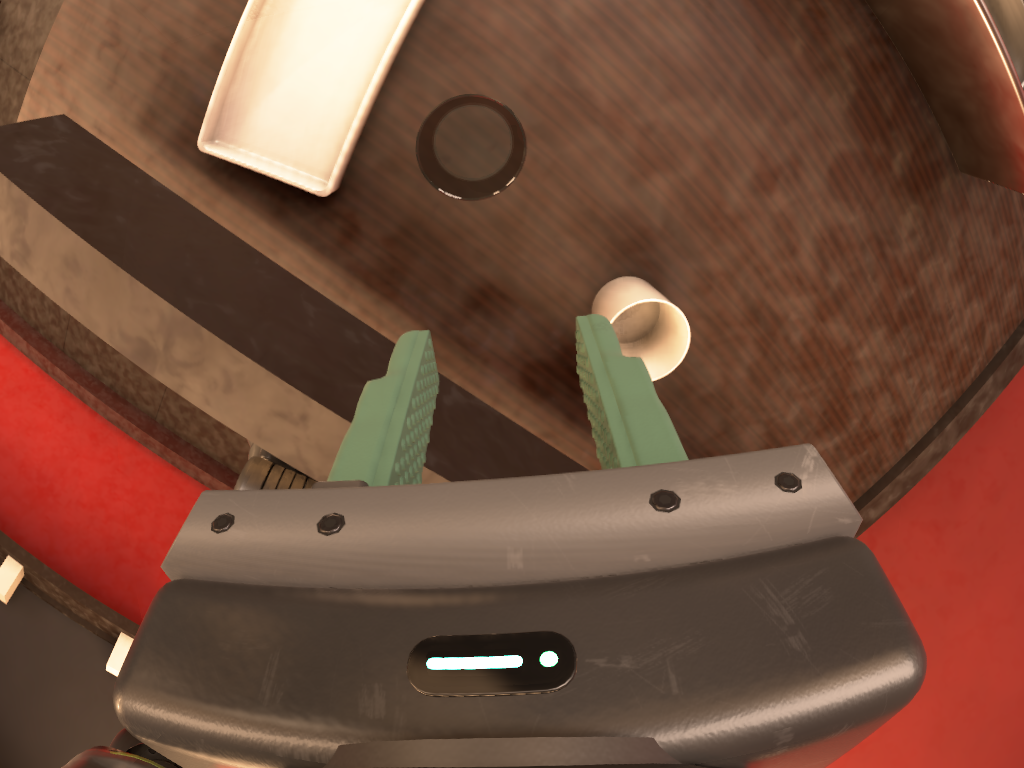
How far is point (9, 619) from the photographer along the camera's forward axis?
0.82m

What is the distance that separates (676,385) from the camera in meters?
0.54

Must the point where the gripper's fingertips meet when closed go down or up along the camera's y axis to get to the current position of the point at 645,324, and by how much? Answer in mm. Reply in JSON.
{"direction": "up", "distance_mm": 48}

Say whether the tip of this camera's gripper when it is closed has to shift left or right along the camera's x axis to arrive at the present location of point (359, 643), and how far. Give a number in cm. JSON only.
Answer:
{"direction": "left", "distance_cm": 1.6}

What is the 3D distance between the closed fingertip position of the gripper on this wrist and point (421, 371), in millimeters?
34

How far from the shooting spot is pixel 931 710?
0.78 meters

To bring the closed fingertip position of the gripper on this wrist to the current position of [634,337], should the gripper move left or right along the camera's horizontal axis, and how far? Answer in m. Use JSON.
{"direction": "right", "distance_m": 0.124}

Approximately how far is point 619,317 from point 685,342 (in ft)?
0.25

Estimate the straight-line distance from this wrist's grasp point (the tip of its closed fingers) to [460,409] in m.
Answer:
0.26

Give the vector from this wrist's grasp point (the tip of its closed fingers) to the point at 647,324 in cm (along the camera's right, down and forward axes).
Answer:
(13.6, -4.8, 32.2)

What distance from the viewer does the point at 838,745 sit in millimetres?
44

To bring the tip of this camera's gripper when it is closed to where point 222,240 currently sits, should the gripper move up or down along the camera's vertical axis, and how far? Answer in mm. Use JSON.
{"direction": "up", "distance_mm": 103}

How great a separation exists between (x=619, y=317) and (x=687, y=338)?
0.08 meters

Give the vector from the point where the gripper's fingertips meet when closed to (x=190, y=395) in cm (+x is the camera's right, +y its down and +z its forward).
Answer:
(-21.4, 1.9, 12.8)

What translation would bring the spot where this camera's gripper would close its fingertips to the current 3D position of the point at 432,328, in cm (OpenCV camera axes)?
(-7.5, -4.3, 32.2)

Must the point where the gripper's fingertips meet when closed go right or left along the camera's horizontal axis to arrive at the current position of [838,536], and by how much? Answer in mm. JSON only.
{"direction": "right", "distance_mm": 49}

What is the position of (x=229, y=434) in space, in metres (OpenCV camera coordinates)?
(-1.136, 0.203, 1.804)

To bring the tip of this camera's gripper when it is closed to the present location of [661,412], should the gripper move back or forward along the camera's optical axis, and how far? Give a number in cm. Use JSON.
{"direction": "back", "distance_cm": 5.4}

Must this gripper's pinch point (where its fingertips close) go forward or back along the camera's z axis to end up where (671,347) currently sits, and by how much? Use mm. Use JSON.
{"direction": "forward", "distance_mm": 286}

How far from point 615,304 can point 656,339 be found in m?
0.08
